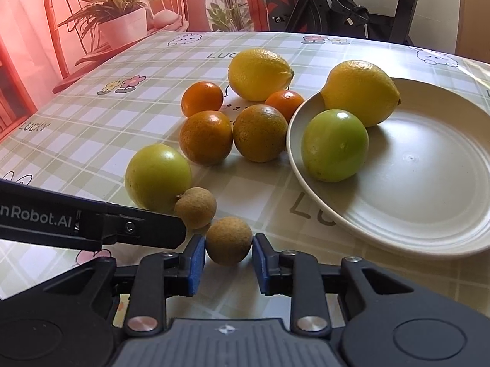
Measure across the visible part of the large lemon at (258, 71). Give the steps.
Physical size ≈ 5.8 cm
Edges: (231, 88), (283, 58)
Size in pixels = √((283 - 231)² + (88 - 58)²) = 60 px
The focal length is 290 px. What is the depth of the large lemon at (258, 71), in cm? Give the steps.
Distance from the camera = focal length · physical size / size in pixels = 290 · 5.8 / 60 = 28.0 cm
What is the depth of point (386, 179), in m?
0.18
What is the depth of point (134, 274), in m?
0.09
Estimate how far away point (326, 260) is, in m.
0.15
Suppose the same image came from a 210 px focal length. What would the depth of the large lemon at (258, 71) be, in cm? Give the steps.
Distance from the camera = focal length · physical size / size in pixels = 210 · 5.8 / 60 = 20.3 cm
